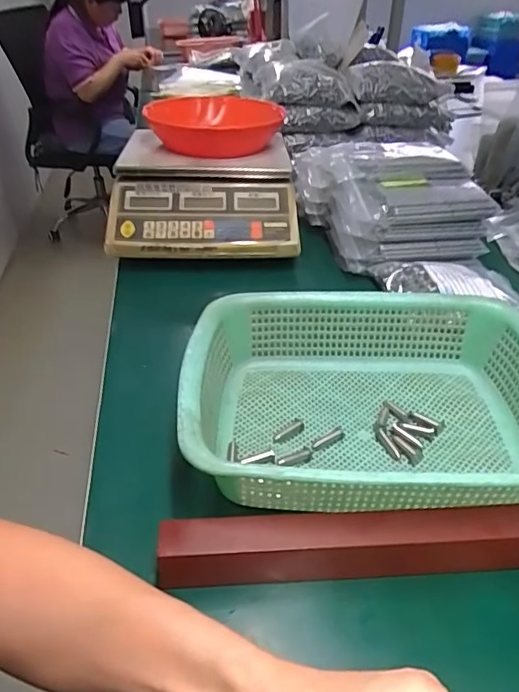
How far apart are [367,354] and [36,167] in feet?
6.79

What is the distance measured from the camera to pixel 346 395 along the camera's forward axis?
0.49 m

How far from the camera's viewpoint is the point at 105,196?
228.5cm

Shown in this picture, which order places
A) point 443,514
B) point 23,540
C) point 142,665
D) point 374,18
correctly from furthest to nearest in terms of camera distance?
1. point 374,18
2. point 443,514
3. point 23,540
4. point 142,665

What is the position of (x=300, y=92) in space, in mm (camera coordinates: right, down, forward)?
(73, -451, 907)

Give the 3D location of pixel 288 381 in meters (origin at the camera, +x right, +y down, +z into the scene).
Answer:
(0.028, 0.035, 0.496)

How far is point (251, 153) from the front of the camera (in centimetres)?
75.6

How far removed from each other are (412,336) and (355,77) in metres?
0.66

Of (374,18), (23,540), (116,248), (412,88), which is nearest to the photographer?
(23,540)

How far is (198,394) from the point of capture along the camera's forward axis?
0.37 meters

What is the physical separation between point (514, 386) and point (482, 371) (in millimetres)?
40

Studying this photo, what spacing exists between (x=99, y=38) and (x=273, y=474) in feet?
5.87

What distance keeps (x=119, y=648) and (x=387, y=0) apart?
178.5 centimetres

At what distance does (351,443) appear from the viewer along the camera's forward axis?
0.44 m

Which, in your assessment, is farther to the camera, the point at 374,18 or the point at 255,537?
the point at 374,18

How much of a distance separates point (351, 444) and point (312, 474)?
0.13m

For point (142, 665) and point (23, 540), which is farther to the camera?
point (23, 540)

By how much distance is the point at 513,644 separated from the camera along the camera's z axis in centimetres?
35.0

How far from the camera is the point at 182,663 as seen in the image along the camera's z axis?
0.24m

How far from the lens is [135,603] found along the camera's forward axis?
0.27 meters

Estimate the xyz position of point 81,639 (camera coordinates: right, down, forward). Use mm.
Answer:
(-91, 151, 261)

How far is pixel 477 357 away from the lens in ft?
1.61
